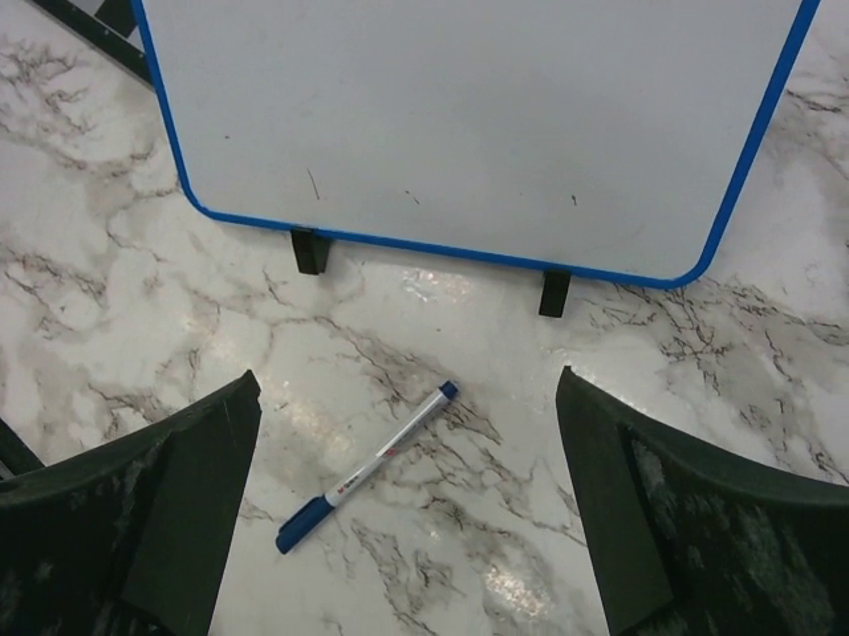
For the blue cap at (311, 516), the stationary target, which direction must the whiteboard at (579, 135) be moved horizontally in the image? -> left
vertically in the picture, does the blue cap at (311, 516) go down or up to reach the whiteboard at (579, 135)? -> up
